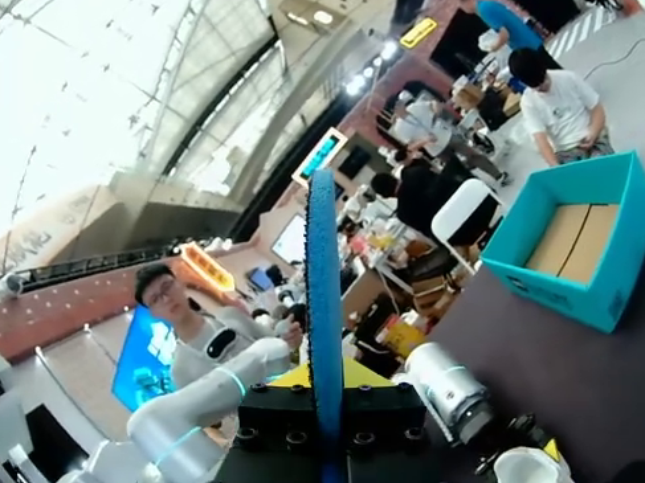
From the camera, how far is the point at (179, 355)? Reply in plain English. Depth: 0.90 metres.
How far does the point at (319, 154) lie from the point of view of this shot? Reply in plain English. It's 7.11 metres away.
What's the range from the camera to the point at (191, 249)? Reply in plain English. Estimated at 5.07 metres.
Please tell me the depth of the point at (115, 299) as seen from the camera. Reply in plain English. Roughly 2.86 metres from the viewpoint.
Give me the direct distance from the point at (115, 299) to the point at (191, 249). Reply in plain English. Somewhere around 2.29 metres.
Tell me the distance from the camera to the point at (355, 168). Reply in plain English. Somewhere near 6.97 metres.
